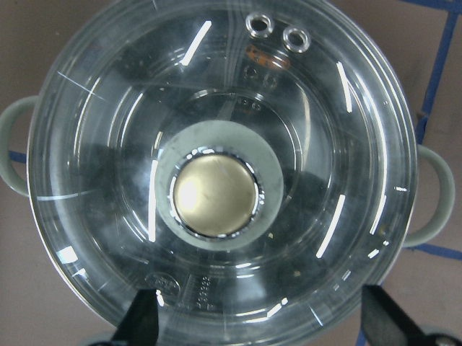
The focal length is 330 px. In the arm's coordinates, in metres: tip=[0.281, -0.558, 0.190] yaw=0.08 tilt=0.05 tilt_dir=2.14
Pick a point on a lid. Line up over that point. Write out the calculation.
Lid: pixel (221, 162)
Where the gripper would land: (249, 220)
Gap right in the picture: about -0.016 m
Gap up in the picture: about 0.064 m
Picture right, in the arm's axes = (cos(yaw), sin(yaw)) = (cos(0.08), sin(0.08)) = (0.997, 0.080)
Picture up, in the arm's axes = (-sin(yaw), cos(yaw)) = (-0.080, 0.997)
Move = gap right * picture right + gap up * picture up = -0.016 * (0.997, 0.080) + 0.064 * (-0.080, 0.997) = (-0.021, 0.063) m
Target = tip + move = (0.281, -0.558) + (-0.021, 0.063) = (0.260, -0.495) m
Distance to move = sqrt((-0.021)^2 + 0.063^2) = 0.066 m
Lined up before moving (within 0.02 m)? 0.066 >= 0.02, so no
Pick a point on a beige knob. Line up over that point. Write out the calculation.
Beige knob: pixel (214, 189)
Where the gripper would land: (249, 220)
Gap right in the picture: about -0.020 m
Gap up in the picture: about 0.053 m
Picture right, in the arm's axes = (cos(yaw), sin(yaw)) = (cos(0.08), sin(0.08)) = (0.997, 0.080)
Picture up, in the arm's axes = (-sin(yaw), cos(yaw)) = (-0.080, 0.997)
Move = gap right * picture right + gap up * picture up = -0.020 * (0.997, 0.080) + 0.053 * (-0.080, 0.997) = (-0.024, 0.051) m
Target = tip + move = (0.281, -0.558) + (-0.024, 0.051) = (0.257, -0.507) m
Distance to move = sqrt((-0.024)^2 + 0.051^2) = 0.056 m
Lined up before moving (within 0.02 m)? 0.056 >= 0.02, so no
